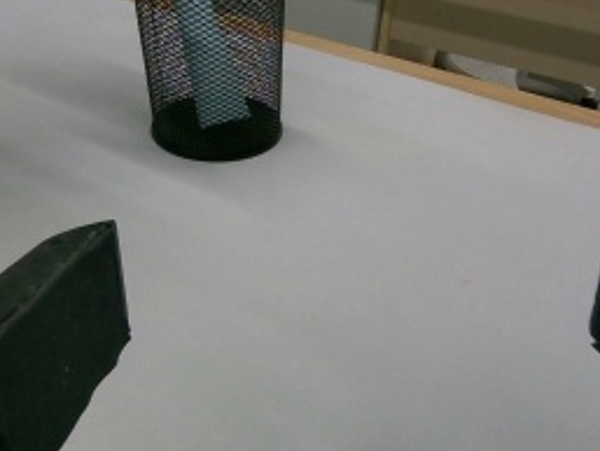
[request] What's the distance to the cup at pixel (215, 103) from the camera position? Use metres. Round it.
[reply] approx. 0.28 metres
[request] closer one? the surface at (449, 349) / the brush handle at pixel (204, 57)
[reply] the surface at (449, 349)
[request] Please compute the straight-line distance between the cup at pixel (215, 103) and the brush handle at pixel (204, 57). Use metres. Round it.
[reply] approx. 0.03 metres
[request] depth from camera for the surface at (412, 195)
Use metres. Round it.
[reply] approx. 0.28 metres
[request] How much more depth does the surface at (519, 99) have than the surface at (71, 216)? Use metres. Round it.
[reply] approx. 0.21 metres
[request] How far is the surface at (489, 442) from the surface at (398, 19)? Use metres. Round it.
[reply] approx. 1.48 metres
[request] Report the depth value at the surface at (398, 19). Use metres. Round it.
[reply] approx. 1.47 metres
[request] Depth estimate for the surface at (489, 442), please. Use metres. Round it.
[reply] approx. 0.17 metres
